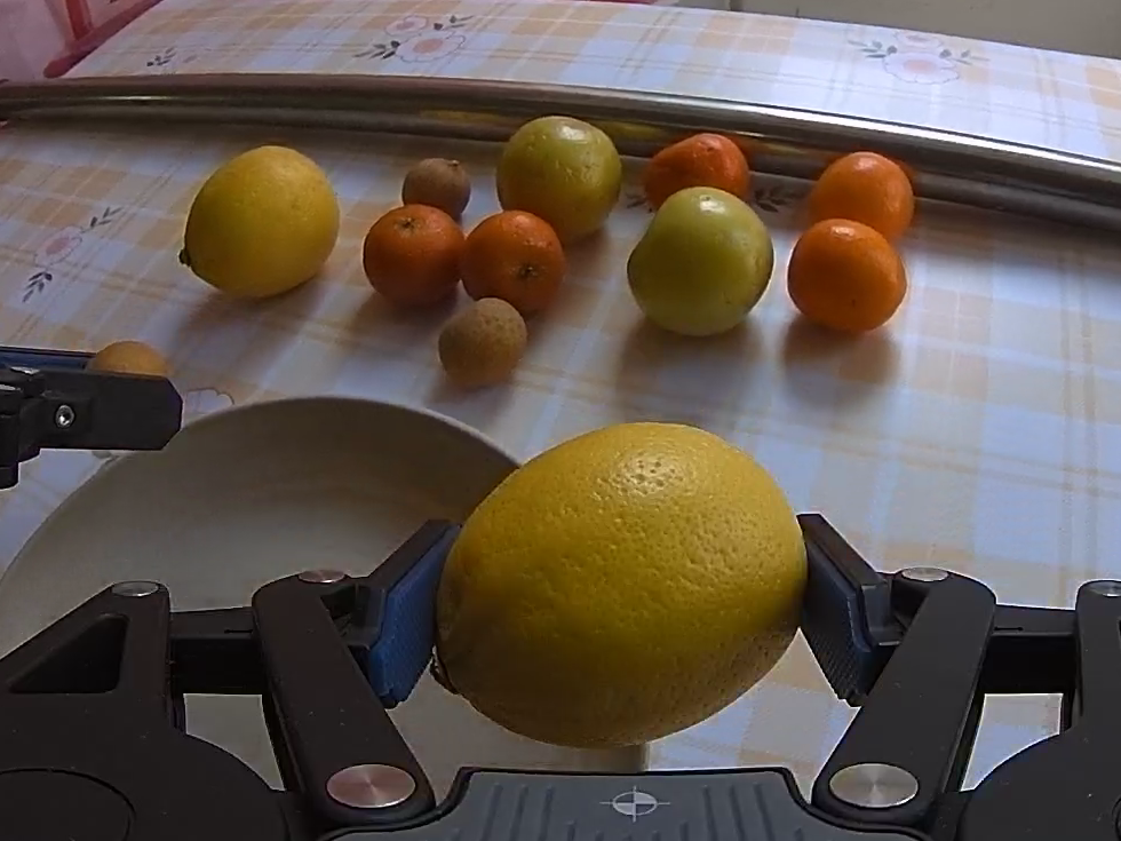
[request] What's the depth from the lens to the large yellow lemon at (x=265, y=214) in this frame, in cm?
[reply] 29 centimetres
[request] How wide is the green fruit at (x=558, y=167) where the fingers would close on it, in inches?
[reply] 2 inches
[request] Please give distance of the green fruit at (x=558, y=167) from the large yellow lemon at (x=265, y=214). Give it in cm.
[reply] 11 centimetres
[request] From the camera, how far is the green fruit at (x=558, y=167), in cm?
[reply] 30 centimetres
